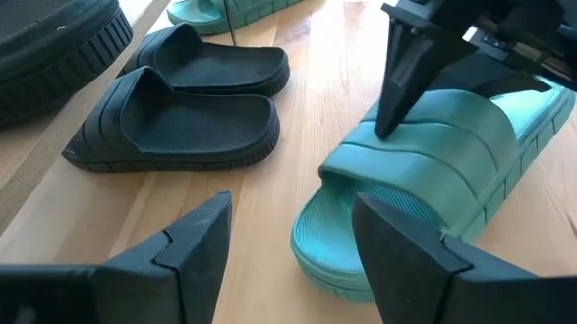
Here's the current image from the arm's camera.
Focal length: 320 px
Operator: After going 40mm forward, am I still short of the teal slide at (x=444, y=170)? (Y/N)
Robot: Y
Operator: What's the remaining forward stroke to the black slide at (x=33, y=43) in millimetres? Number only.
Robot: 19
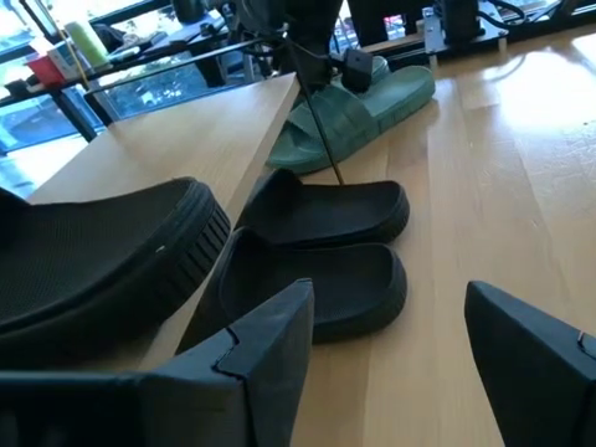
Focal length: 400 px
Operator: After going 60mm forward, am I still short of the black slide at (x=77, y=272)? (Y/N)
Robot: N
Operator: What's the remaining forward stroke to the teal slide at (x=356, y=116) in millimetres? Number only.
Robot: 412
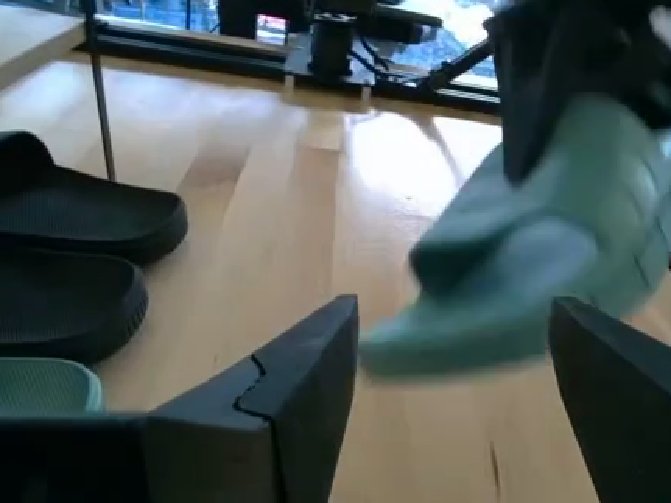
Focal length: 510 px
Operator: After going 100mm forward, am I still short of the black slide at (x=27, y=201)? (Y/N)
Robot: Y
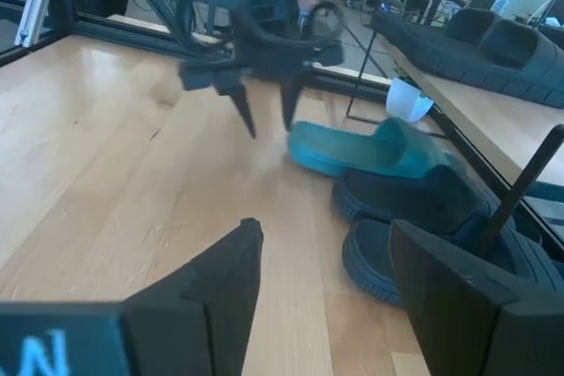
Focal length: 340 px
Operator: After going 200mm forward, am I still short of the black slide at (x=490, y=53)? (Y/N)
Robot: Y
